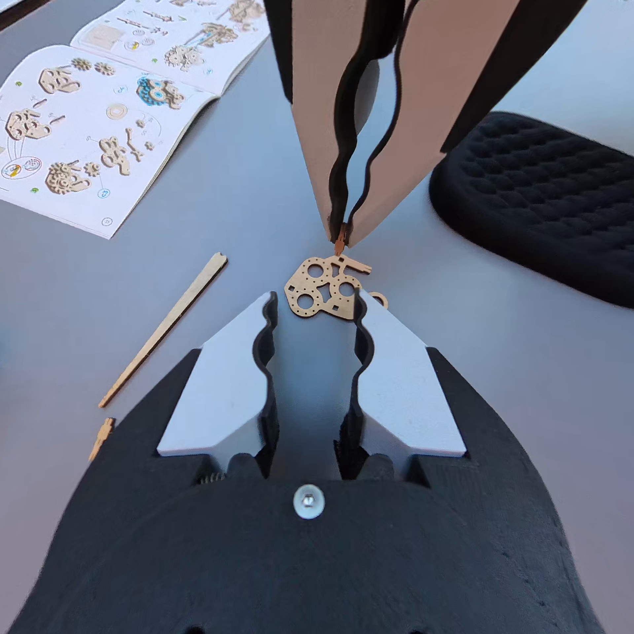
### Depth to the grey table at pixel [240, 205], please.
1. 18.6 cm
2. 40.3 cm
1

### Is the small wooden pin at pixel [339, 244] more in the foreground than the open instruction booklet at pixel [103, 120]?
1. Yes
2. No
1

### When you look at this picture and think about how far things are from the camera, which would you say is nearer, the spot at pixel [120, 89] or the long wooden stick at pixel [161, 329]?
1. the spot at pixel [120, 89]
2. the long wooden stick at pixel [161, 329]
2

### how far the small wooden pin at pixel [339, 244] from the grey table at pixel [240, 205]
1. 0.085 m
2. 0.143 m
1

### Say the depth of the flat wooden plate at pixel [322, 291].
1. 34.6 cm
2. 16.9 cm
2

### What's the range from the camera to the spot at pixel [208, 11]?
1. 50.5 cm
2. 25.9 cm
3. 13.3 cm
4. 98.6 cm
2

